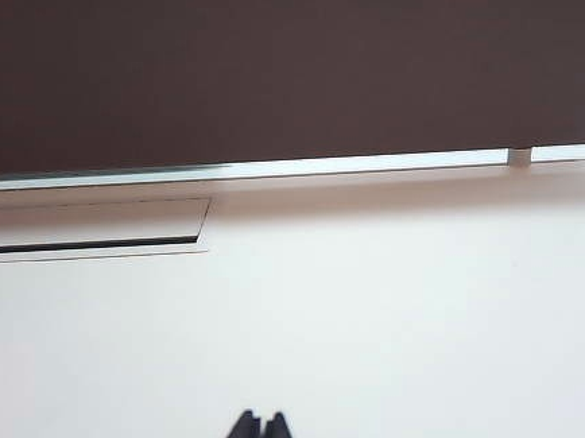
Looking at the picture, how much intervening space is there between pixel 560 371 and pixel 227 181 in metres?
0.397

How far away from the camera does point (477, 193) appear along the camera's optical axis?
59.2 centimetres

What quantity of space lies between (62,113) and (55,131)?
2.2 centimetres

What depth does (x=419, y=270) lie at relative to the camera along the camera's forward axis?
471 mm

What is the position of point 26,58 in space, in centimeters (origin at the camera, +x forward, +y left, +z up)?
(58.6, 24.9, 15.1)

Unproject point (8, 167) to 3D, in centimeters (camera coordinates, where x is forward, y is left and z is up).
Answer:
(64.9, 29.2, 5.3)

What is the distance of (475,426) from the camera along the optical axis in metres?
0.325

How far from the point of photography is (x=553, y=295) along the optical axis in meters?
0.428

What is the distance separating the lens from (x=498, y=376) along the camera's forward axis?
359 mm

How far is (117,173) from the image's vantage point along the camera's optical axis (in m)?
0.678

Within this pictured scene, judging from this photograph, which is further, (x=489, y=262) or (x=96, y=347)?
(x=489, y=262)

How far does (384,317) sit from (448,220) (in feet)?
0.532

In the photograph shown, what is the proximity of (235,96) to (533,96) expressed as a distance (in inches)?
11.60

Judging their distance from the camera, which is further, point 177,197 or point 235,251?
point 177,197

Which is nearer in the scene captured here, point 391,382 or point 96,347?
point 391,382

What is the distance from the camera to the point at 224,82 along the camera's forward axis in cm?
59.3

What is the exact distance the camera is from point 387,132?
2.025 ft

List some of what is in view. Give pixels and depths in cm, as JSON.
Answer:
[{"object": "brown panel", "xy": [220, 15], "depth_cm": 55.9}]
